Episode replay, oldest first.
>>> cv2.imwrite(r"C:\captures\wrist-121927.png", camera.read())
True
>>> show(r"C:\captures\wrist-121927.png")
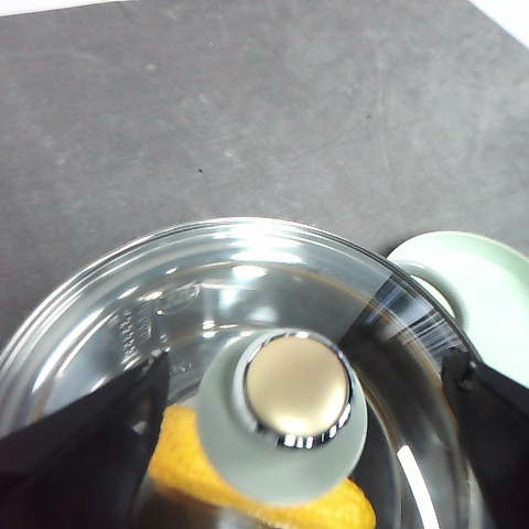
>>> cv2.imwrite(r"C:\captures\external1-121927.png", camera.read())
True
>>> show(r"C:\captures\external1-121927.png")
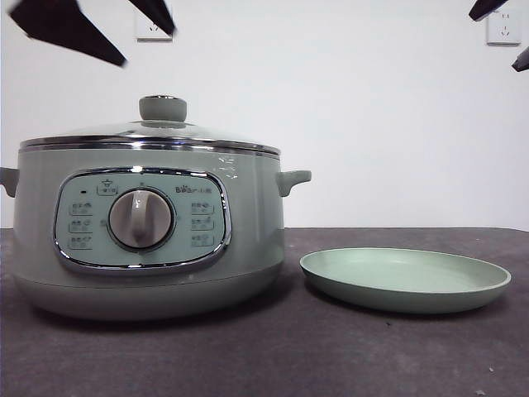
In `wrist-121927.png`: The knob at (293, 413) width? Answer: About 3.8 cm.
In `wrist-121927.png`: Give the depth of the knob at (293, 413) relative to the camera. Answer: About 17.7 cm.
